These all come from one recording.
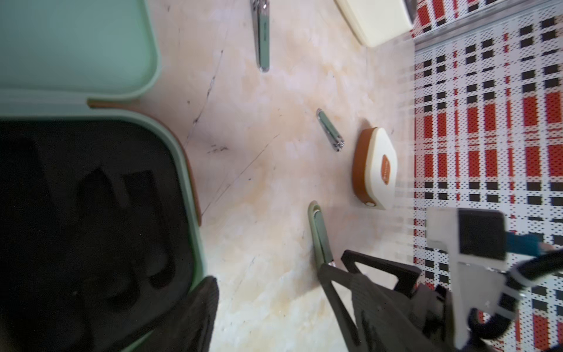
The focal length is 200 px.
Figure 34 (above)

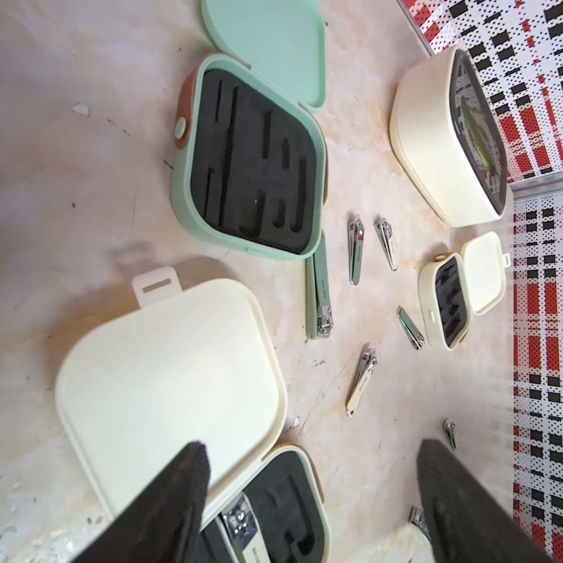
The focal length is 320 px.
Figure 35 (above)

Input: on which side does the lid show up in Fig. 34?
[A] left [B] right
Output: A
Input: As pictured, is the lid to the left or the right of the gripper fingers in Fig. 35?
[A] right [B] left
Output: B
